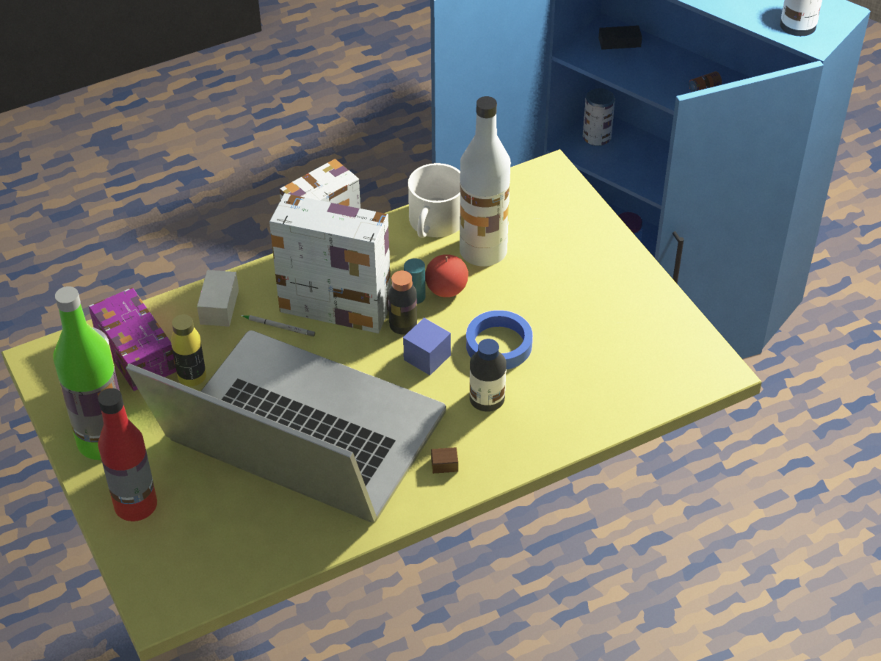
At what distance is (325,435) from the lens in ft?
7.592

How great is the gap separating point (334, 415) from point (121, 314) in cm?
35.9

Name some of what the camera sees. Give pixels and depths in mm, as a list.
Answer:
- mug [434,200]: 2654 mm
- cube [426,346]: 2376 mm

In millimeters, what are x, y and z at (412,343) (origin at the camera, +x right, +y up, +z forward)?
(-42, -19, 2382)

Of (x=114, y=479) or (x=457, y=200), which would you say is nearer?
(x=114, y=479)

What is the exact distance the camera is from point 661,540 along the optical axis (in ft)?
10.895

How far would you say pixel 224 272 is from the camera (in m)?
2.492

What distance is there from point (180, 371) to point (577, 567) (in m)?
1.194

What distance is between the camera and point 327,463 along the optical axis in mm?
2098

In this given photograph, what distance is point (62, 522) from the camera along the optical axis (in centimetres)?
335.6

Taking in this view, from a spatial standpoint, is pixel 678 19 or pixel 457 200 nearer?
pixel 457 200

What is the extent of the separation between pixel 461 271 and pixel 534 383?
21.6cm

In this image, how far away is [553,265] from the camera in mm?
2558

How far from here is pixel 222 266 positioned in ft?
12.653

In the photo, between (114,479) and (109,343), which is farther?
(109,343)

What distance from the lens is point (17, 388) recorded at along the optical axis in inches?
94.54

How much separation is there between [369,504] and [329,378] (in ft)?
0.907

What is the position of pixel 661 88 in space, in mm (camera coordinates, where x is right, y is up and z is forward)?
(469, 513, 3431)
